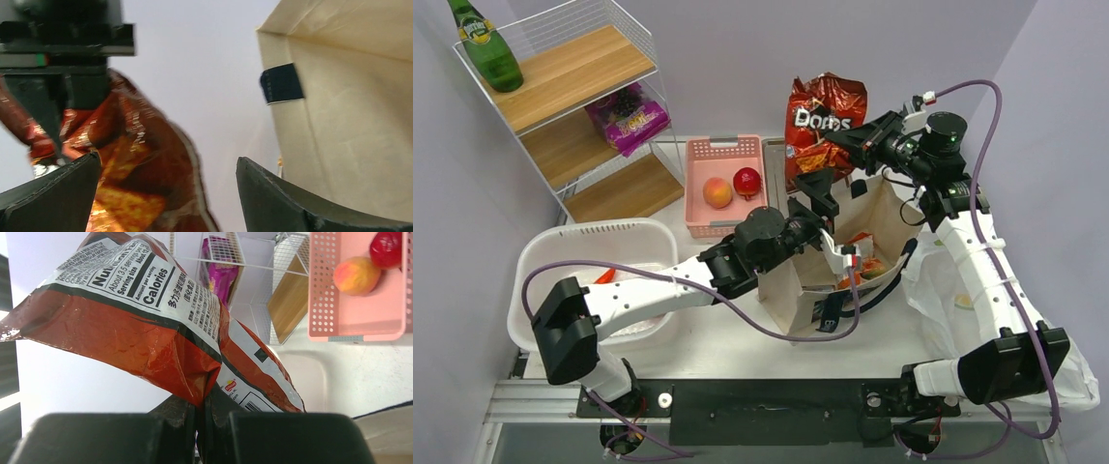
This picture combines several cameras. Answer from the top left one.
<question>Are my fingertips within 110 mm of the tote at pixel (x=350, y=133)?</question>
<answer>no</answer>
